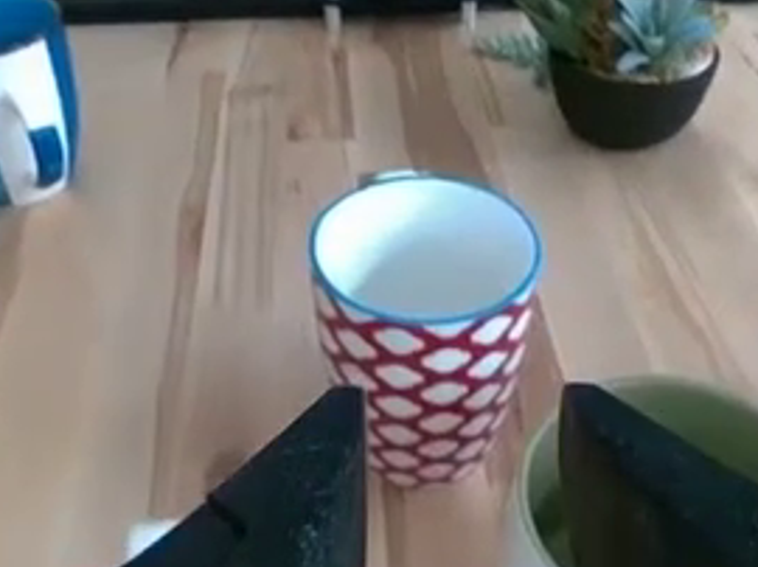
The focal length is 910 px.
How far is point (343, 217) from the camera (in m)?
0.347
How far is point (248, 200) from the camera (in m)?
0.530
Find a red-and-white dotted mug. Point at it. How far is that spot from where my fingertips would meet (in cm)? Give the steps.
Where the fingertips would meet: at (471, 425), depth ~ 10.9 cm
Red-and-white dotted mug: at (425, 324), depth ~ 29.9 cm
Forward = object depth - fingertip depth = 29.9 - 10.9 = 19.0 cm
Right of the fingertips ~ 0.3 cm
Down from the fingertips ~ -0.1 cm
Distance = sqrt(forward**2 + right**2 + down**2) = sqrt(19.0**2 + 0.3**2 + (-0.1)**2) = 19.0 cm
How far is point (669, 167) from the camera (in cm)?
55.8
